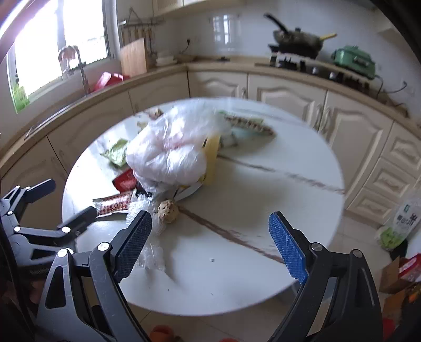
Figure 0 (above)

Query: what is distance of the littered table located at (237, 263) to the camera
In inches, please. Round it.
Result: 5
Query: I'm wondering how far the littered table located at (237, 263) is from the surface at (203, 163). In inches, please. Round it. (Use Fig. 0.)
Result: 4
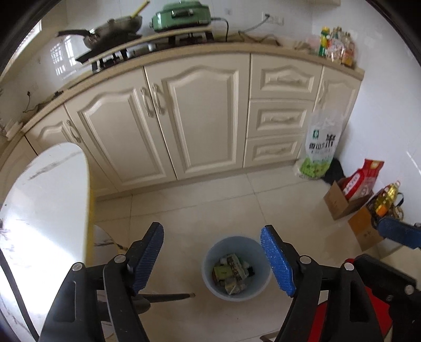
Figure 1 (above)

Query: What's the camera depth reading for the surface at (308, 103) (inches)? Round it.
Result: 26
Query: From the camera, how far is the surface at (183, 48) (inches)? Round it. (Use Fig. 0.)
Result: 49
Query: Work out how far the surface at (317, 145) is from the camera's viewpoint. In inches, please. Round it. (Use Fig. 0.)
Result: 10
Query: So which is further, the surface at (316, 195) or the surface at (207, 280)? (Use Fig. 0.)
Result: surface at (316, 195)
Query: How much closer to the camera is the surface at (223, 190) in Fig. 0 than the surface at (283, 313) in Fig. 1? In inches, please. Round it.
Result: 13
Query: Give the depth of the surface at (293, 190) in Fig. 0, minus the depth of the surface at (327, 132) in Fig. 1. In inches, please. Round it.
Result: -21
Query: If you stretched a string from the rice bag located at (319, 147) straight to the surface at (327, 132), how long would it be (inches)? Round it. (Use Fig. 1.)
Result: 4
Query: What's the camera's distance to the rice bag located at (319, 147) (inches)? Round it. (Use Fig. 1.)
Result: 30
